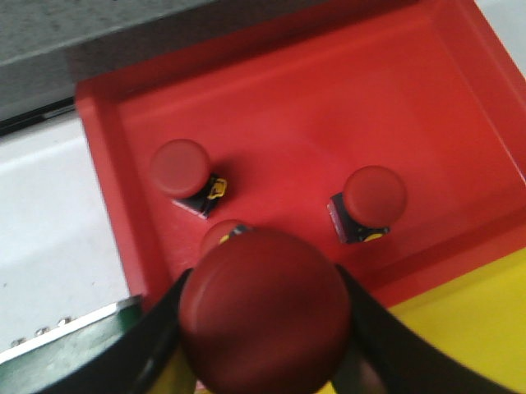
[request] Assuming they are the same real size, which would fill more of this camera's frame, the red cap near column 375, row 193 or the red button near column 265, row 307?
[reply] the red button
[request] Suppose a toss meant for the red cap near column 375, row 193 hit the red button near column 265, row 307 instead. Did it go wide to the left or right of the target, as seen by the camera?
[reply] left
[request] Which would a lidar pulse from the camera bounce back from later: the red cap near column 375, row 193 or the red button near column 265, row 307?
[reply] the red cap
[request] After rotating the image 180 degrees, does the red cap near column 375, row 193 appear to the left of the red button near column 265, row 307?
[reply] yes
